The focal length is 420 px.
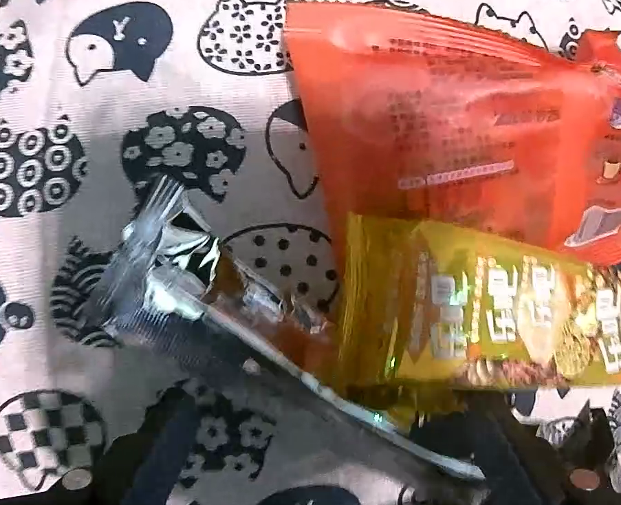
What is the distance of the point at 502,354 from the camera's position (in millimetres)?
97

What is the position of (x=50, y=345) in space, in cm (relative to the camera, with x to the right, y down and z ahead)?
(-8.0, 2.7, 10.9)

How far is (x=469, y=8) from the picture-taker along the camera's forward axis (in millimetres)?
143

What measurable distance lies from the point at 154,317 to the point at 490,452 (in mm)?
84

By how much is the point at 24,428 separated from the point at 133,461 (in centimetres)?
6.1

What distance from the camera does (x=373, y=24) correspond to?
0.11 metres

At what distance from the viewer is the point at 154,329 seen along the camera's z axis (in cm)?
9.3

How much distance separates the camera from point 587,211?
130 mm

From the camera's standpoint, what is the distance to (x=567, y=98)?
0.10 meters

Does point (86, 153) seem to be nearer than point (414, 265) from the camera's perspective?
No

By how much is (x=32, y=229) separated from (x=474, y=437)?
0.461 feet

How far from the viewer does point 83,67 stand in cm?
12.3

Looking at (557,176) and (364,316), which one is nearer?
(364,316)

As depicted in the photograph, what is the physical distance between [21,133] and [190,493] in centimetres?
13.1

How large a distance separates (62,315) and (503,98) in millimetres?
145

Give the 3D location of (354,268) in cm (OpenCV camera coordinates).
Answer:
(1.0, 0.4, 9.9)

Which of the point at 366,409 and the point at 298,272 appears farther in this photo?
the point at 298,272

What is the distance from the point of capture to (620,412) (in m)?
0.15

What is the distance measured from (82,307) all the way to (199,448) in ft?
0.19

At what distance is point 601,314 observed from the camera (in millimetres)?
108

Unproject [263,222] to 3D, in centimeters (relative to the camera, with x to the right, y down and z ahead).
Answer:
(-1.5, -1.0, 13.3)
